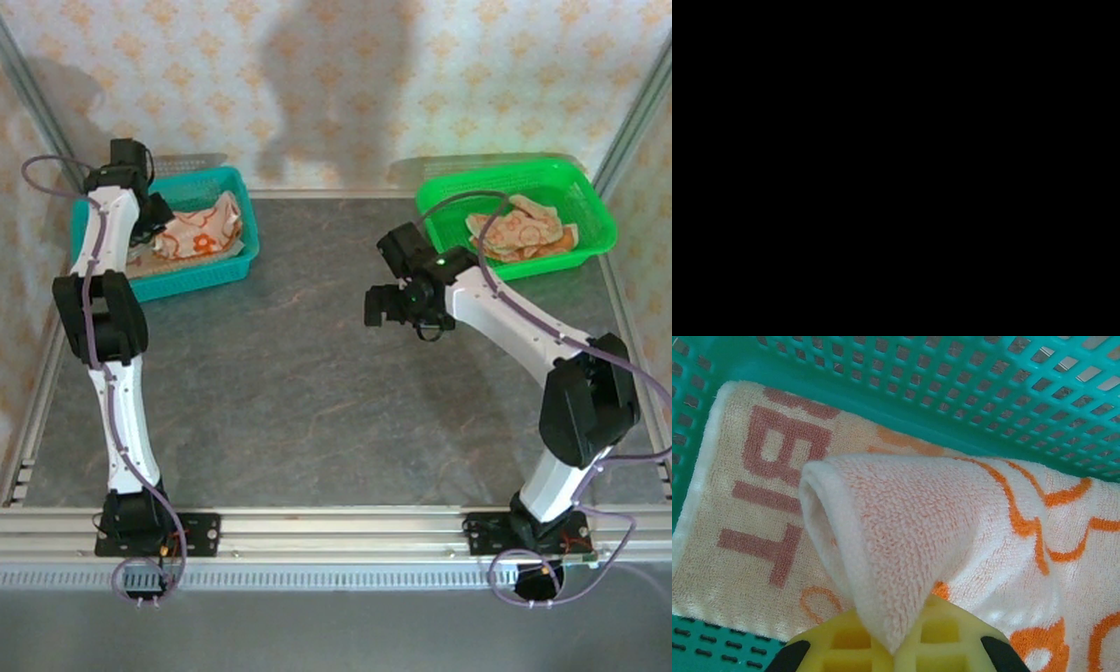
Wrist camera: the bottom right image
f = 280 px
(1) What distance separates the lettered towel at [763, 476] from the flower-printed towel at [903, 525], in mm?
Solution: 101mm
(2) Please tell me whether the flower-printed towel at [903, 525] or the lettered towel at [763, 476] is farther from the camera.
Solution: the lettered towel
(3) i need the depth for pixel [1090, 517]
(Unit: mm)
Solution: 151mm
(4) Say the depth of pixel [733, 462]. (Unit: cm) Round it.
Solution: 14cm
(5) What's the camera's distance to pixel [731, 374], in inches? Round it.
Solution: 6in
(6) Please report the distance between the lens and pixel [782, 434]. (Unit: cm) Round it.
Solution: 14cm
